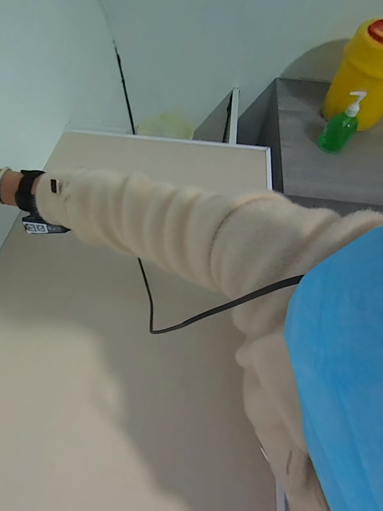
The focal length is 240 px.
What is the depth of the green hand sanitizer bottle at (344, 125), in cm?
68.9
